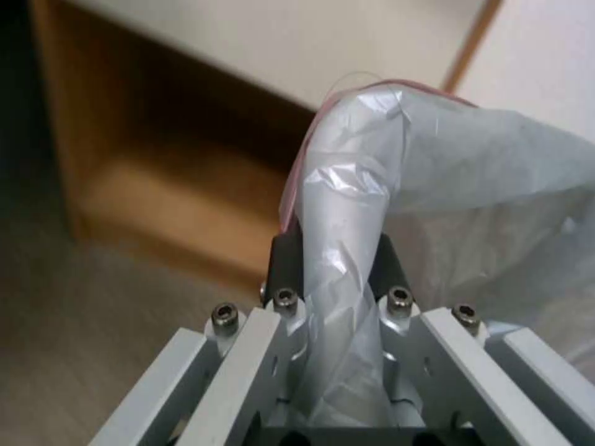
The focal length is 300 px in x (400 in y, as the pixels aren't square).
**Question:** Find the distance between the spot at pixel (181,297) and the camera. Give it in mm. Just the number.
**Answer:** 445

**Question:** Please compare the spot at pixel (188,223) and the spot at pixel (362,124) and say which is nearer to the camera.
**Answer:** spot at pixel (362,124)

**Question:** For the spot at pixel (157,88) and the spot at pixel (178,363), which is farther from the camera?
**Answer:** spot at pixel (157,88)

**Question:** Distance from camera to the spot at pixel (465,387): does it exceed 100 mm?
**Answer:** no

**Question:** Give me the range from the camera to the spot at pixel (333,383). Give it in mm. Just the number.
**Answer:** 93

